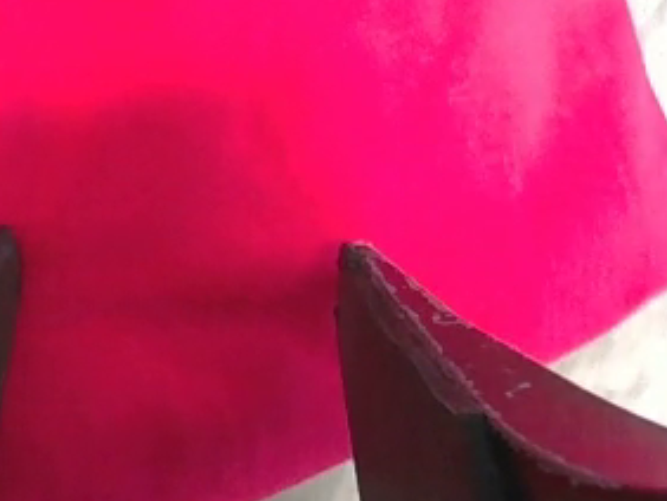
Estimate depth: the spot at (8, 294). (Unit: millimetres) No need to be exact. Leave out the unit.
144
Estimate depth: the spot at (455, 343). (Unit: millimetres) No need to be exact. Leave out the unit.
104
Estimate depth: the spot at (334, 116). (Unit: millimetres) No need to be exact. Leave out the unit.
177
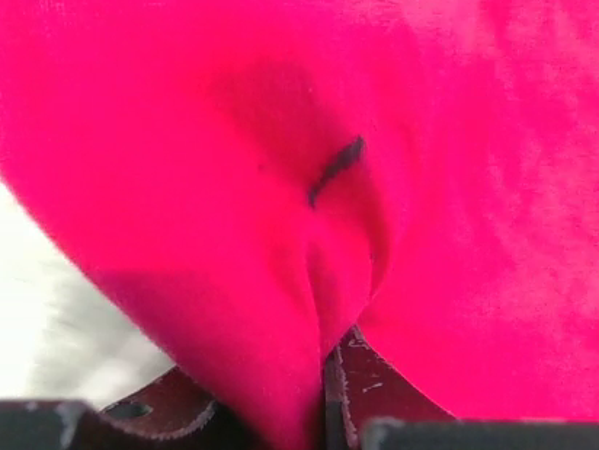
Estimate depth: the spot at (90, 229). (Unit: millimetres) No need to be exact. Leave out the unit.
105
Estimate depth: the spot at (531, 222). (Unit: millimetres) No need to be exact. Leave out the unit.
186
Estimate depth: the spot at (497, 379). (Unit: millimetres) No need to be exact. Leave out the unit.
188
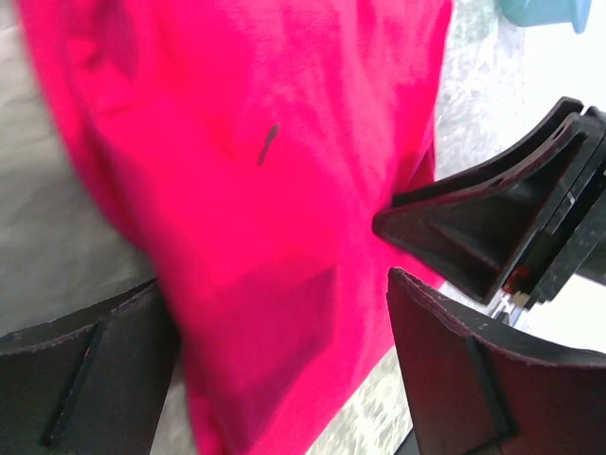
Estimate depth: the spot at (156, 38). (Unit: millimetres) No need to be exact. Leave out the unit.
128
Estimate depth: the spot at (532, 225). (Unit: millimetres) No need to be exact. Leave out the unit.
171
Estimate depth: the spot at (53, 121). (Unit: millimetres) No need to be exact. Leave out the unit.
115
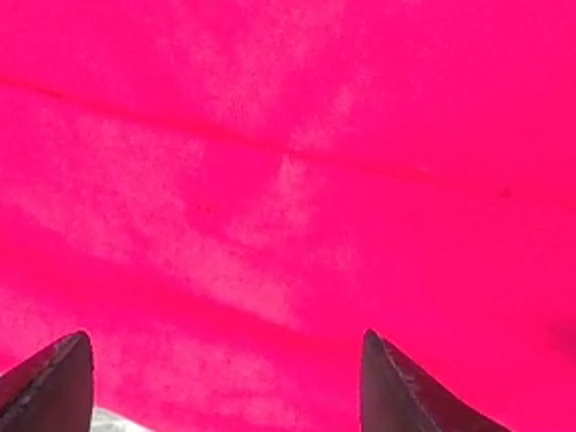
Estimate depth: the spot at (318, 246). (Unit: millimetres) No need to be exact. Leave out the unit.
227
Estimate depth: the spot at (31, 372). (Unit: millimetres) No need to be exact. Leave out the unit.
120
Estimate depth: the spot at (89, 35). (Unit: millimetres) No need to be exact. Leave out the unit.
232
